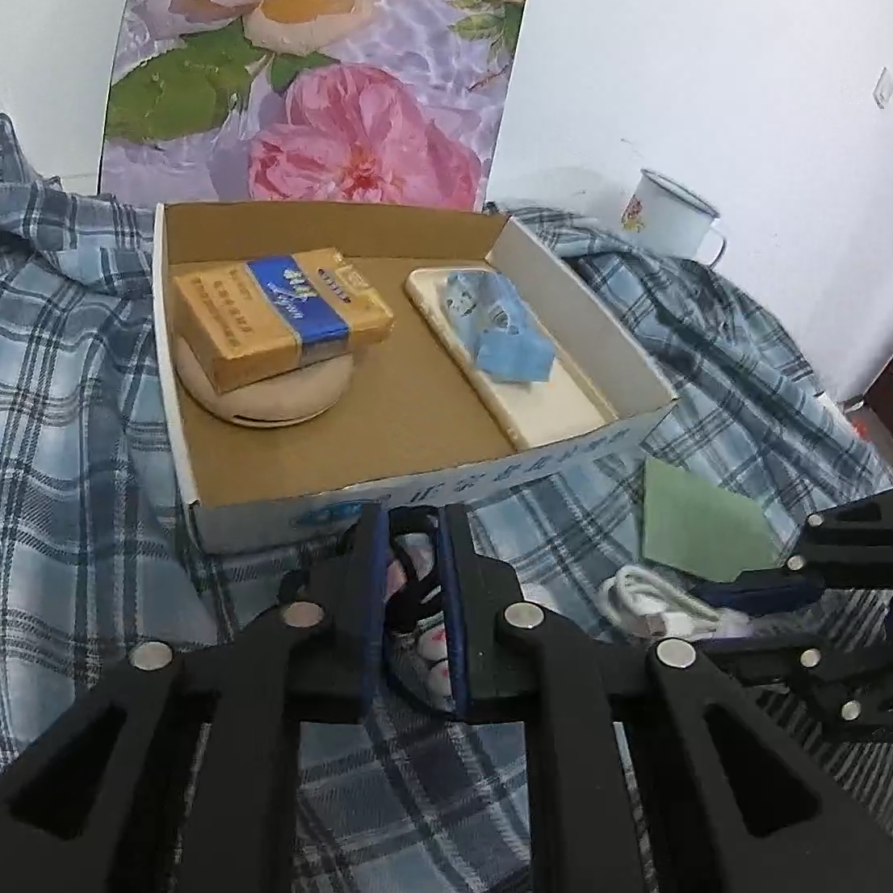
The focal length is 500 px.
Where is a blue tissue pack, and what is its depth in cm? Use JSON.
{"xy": [486, 310], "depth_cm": 25.9}
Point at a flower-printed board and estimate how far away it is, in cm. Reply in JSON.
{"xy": [320, 26], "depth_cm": 27.3}
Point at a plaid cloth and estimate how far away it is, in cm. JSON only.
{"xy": [24, 426], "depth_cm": 15.9}
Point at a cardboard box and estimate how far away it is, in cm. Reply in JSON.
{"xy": [410, 433], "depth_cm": 22.3}
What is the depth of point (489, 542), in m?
0.193
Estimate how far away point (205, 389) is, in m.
0.188
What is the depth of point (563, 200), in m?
0.556
